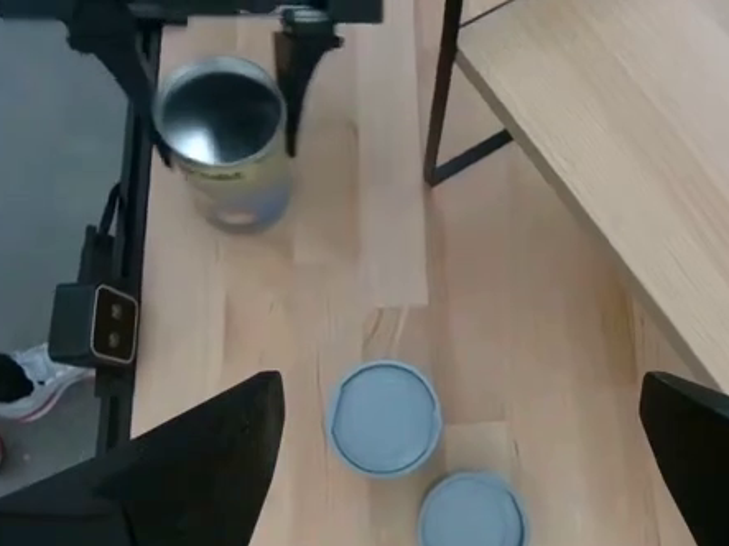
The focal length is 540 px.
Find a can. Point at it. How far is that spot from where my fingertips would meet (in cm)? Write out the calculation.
Where the fingertips would meet: at (473, 389), depth: about 10.9 cm
Can: at (218, 99), depth: about 29.1 cm
Forward = object depth - fingertip depth = 29.1 - 10.9 = 18.2 cm
Right of the fingertips: about -12.2 cm
Down from the fingertips: about -12.8 cm
Straight-line distance = sqrt(forward^2 + right^2 + down^2) = sqrt(18.2^2 + (-12.2)^2 + (-12.8)^2) = 25.4 cm
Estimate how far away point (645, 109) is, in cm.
24.4
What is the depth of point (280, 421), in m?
0.103
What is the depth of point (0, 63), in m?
1.277
